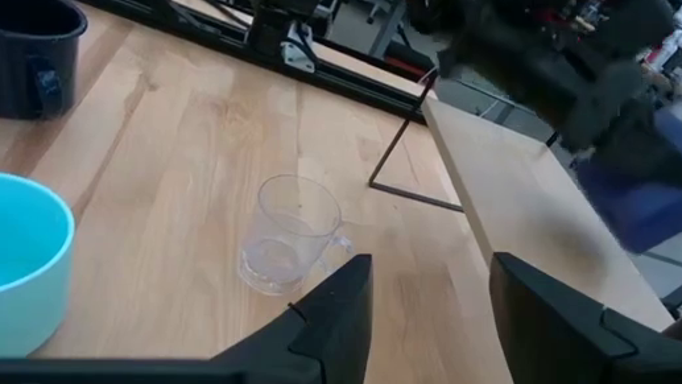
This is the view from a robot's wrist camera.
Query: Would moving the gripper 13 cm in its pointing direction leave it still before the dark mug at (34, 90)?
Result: yep
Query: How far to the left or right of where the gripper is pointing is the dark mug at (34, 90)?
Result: 0.320 m to the left
